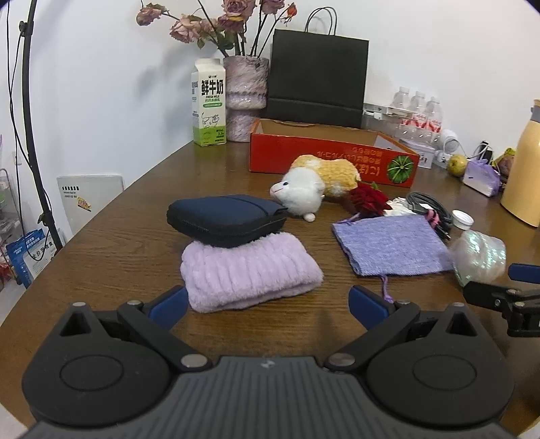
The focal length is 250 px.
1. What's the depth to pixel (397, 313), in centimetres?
Looks like 8.5 cm.
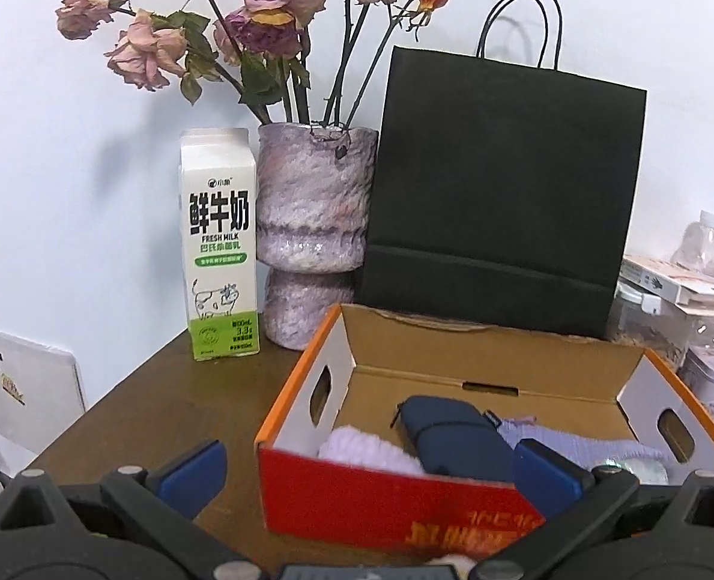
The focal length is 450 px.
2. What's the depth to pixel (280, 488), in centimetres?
Looks like 22.7 cm.
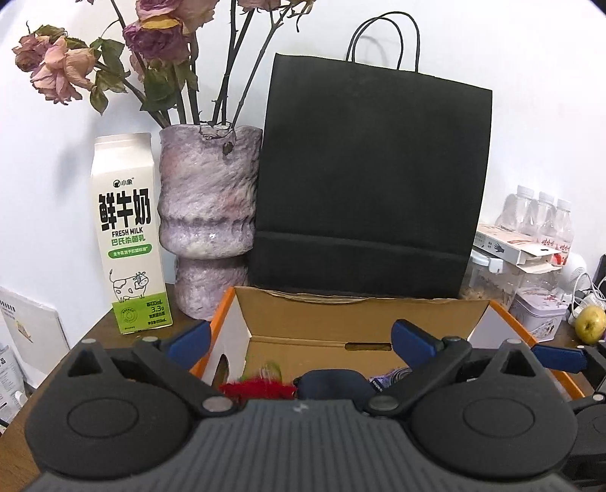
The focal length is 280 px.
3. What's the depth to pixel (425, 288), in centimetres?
Looks like 31.1 cm.
